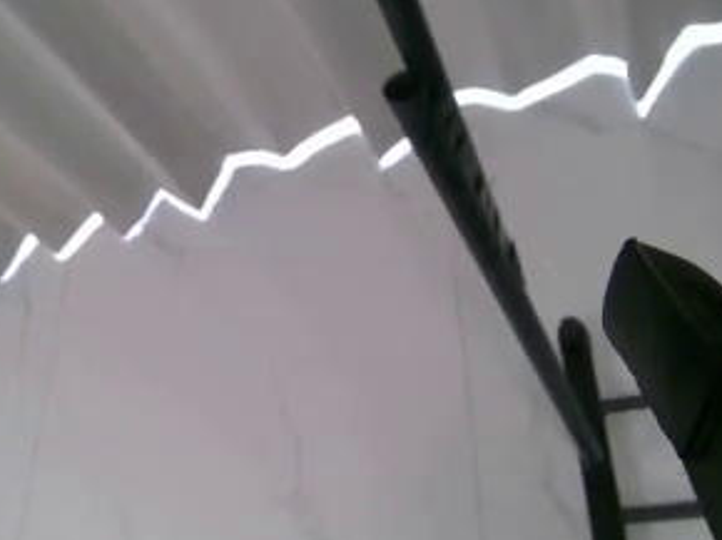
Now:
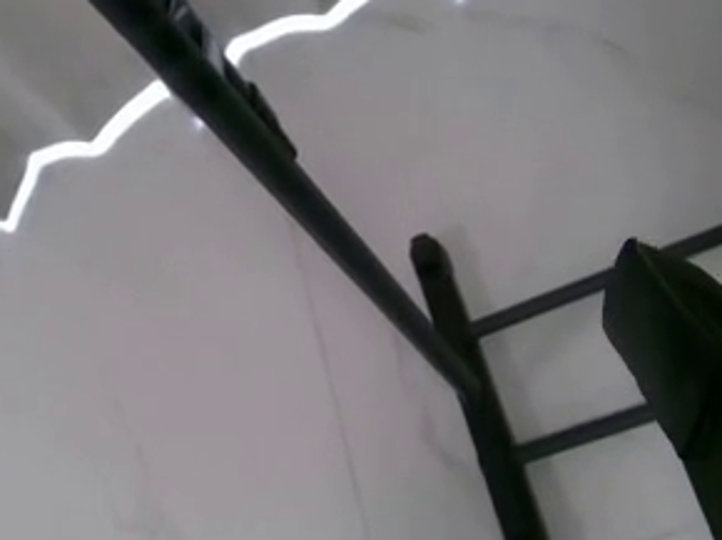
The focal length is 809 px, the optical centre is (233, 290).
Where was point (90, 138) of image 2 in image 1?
[284, 152]
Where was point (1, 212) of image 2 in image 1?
[196, 202]
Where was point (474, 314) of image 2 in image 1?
[604, 394]
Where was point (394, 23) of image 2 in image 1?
[575, 120]
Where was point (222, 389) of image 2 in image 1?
[375, 406]
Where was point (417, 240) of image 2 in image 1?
[566, 321]
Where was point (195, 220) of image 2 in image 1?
[368, 255]
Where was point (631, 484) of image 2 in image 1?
out of view
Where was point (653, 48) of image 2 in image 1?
out of view
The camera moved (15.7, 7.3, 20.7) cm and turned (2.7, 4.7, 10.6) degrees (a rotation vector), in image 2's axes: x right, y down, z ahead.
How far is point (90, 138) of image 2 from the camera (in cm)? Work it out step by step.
In image 1: (284, 152)
Lens distortion: small
Corrected for the turn = (284, 152) rotated by (-2.7, -4.7, -10.6) degrees = (195, 190)
Shift in x = 195 - 90 = 105 px
Pixels from centre = 195 - 233 = -38 px
Depth = (focal length * move right - pixels from centre * move ahead) / shift = (809 * 15.7 - (-38) * 20.7) / 105 = (12701.3 - (-786.6)) / 105 = 13487.9 / 105 = 128.5 cm
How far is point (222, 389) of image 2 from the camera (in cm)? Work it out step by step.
In image 1: (375, 406)
Lens distortion: small
Corrected for the turn = (375, 406) rotated by (-2.7, -4.7, -10.6) degrees = (331, 421)
Shift in x = 331 - 222 = 109 px
Pixels from centre = 331 - 233 = 98 px
Depth = (focal length * move right - pixels from centre * move ahead) / shift = (809 * 15.7 - 98 * 20.7) / 109 = (12701.3 - 2028.6) / 109 = 10672.7 / 109 = 97.9 cm
